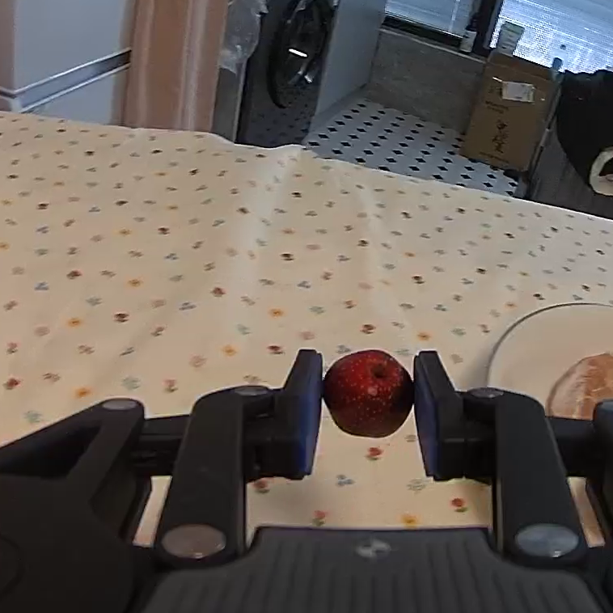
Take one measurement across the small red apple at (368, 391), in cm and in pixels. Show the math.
True size ~ 2.1 cm
Opposite edges: (368, 350), (368, 437)
Apparent size = 437 - 350 = 87 px
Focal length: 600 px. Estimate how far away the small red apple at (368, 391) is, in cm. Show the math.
Distance = focal length * true size / apparent size = 600 * 2.1 / 87 = 14.5 cm
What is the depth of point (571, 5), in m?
2.53
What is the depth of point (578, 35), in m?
2.58
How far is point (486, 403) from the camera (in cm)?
10.5
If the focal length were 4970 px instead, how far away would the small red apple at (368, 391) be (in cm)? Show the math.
Distance = focal length * true size / apparent size = 4970 * 2.1 / 87 = 120.0 cm
